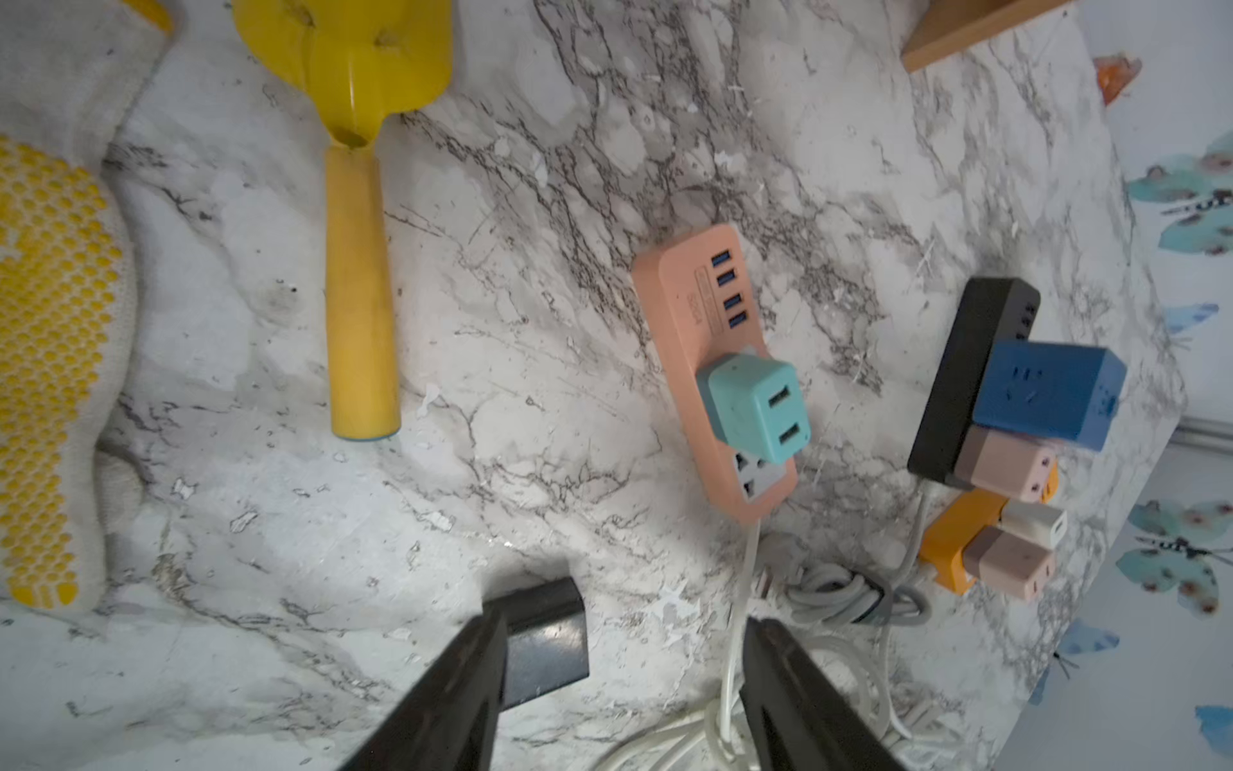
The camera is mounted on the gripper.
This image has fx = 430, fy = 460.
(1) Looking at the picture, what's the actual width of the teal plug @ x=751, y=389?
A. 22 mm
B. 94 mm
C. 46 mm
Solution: C
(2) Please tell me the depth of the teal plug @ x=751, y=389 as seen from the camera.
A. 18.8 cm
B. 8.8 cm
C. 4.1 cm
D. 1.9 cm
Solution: A
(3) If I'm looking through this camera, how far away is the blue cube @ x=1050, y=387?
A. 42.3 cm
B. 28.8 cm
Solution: B
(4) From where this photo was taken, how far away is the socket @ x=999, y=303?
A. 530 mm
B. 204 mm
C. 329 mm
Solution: C
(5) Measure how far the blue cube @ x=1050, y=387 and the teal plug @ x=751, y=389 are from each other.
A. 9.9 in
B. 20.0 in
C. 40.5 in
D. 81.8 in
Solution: A
